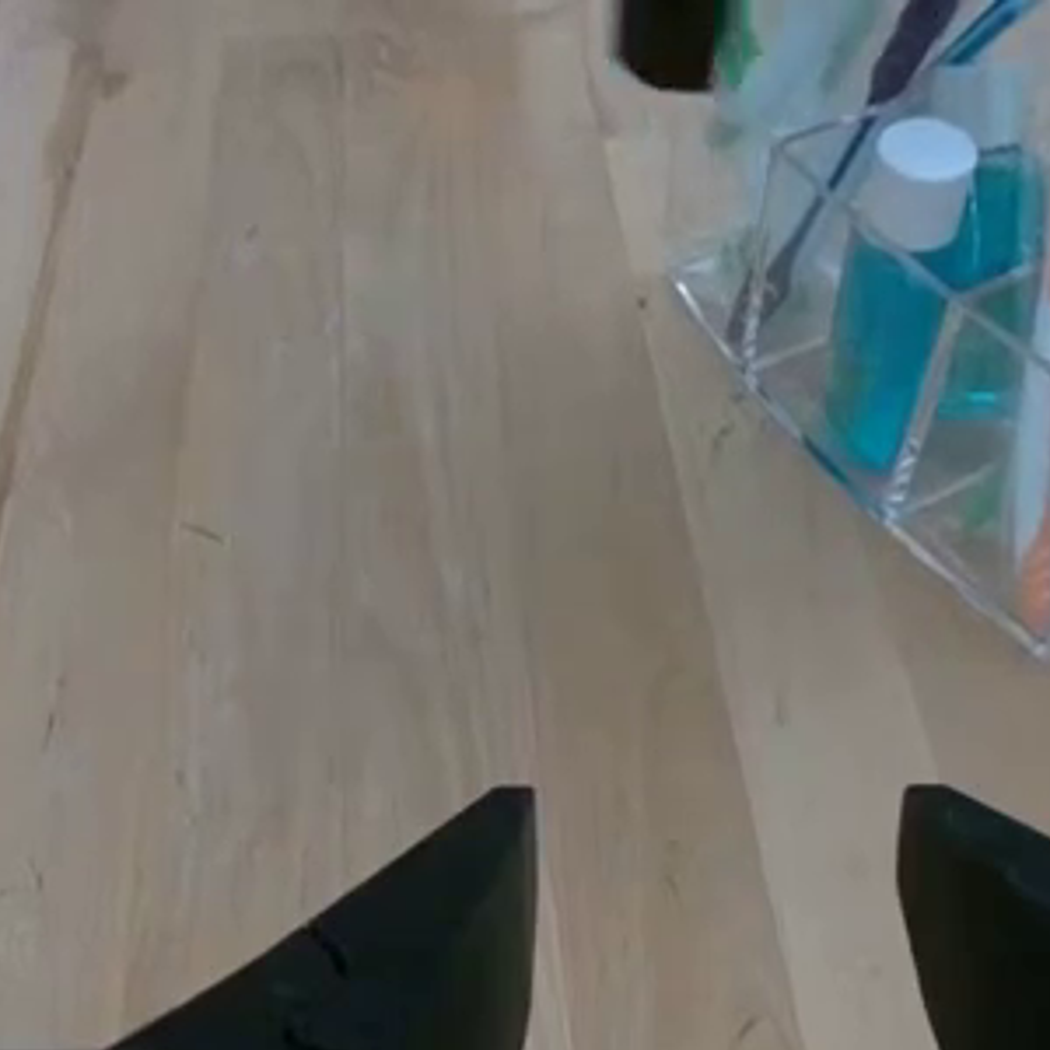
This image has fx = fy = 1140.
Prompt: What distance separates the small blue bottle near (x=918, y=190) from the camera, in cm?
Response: Around 25.3 centimeters.

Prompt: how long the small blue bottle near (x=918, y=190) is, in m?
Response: Roughly 0.090 meters.

